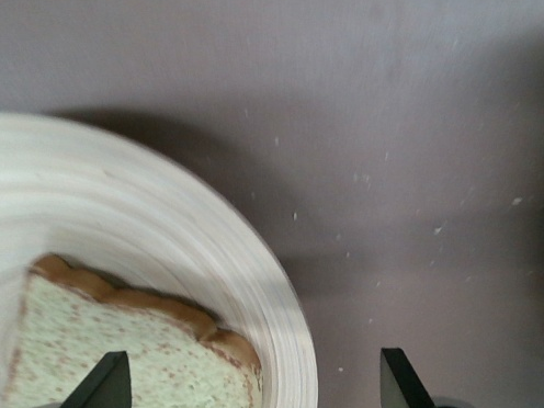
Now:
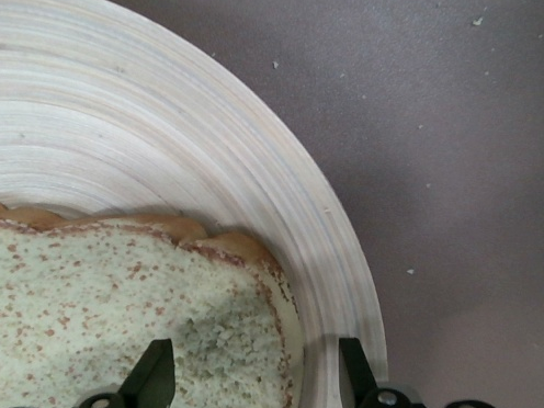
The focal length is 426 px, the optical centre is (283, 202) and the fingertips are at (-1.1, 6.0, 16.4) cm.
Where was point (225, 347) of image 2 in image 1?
out of view
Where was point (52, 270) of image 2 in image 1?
[99, 328]
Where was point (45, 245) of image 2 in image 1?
[100, 311]
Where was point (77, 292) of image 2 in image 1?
[114, 347]
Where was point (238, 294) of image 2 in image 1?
[230, 383]
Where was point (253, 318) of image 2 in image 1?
[236, 399]
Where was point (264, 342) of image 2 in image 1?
out of view
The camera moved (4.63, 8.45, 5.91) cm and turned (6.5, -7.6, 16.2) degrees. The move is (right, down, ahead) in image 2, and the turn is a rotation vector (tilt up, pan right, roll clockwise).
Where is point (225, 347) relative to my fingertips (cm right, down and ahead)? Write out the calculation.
Match in image 1: out of view, so can't triangulate
Depth ≈ 15.1 cm
Right of the camera = (x - centre x) · depth / focal length = (225 - 283) · 15.1 / 426 = -2.1 cm
Down from the camera = (y - centre y) · depth / focal length = (347 - 202) · 15.1 / 426 = 5.1 cm
From the fingertips = (right, down, depth) - fingertips = (-2.1, 5.1, 15.1) - (-1.1, 6.0, 16.4) = (-1.0, -0.9, -1.3) cm
Between the fingers? yes
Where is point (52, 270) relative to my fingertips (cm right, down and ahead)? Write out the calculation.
Match in image 1: (99, 328)
Lens distortion: small
Corrected for the turn = (99, 328) rotated by (-6.5, 7.6, -16.2) degrees = (204, 415)
Parallax in x = 204 - 52 = 152 px
Pixels from centre = 204 - 283 = -79 px
Depth = (focal length · move right - pixels from centre · move ahead) / parallax = (426 · 4.63 - (-79) · 5.91) / 152 = (1972.38 - (-466.89)) / 152 = 2439.27 / 152 = 16.0 cm
Right of the camera = (x - centre x) · depth / focal length = (52 - 283) · 16.0 / 426 = -8.7 cm
Down from the camera = (y - centre y) · depth / focal length = (270 - 202) · 16.0 / 426 = 2.6 cm
From the fingertips = (right, down, depth) - fingertips = (-8.7, 2.6, 16.0) - (-1.1, 6.0, 16.4) = (-7.6, -3.4, -0.4) cm
Between the fingers? no
